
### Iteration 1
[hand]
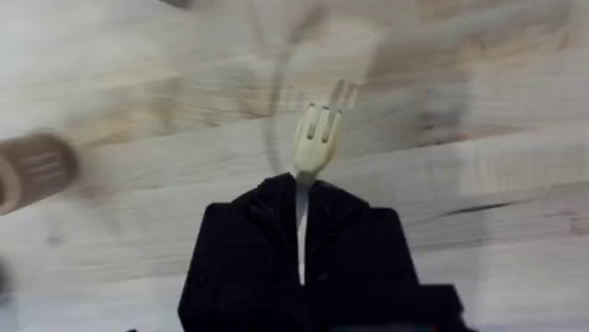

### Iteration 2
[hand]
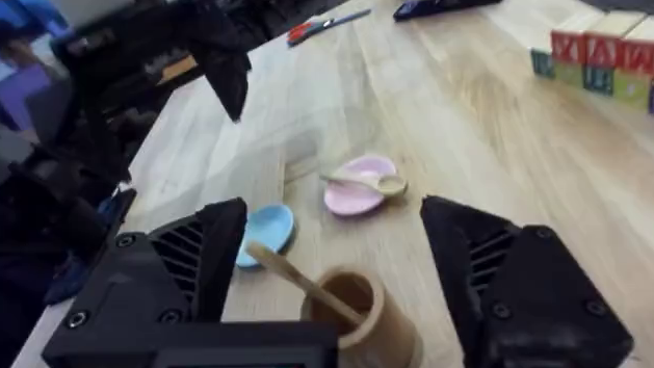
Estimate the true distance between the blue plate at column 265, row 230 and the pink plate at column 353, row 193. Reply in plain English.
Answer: Around 4.1 inches, point to point.
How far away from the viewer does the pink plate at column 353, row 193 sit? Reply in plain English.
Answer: Close to 15.3 inches.
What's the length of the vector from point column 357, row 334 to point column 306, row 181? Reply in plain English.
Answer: Estimated: 9.7 inches.
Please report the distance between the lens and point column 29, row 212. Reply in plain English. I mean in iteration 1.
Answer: Around 13.1 inches.
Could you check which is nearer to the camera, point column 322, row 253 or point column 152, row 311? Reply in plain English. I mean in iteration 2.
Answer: Closer: point column 152, row 311
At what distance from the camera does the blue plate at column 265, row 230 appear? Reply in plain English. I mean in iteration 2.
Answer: It's about 16.3 inches away.
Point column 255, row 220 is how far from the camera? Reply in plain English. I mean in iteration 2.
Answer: It's about 16.8 inches away.
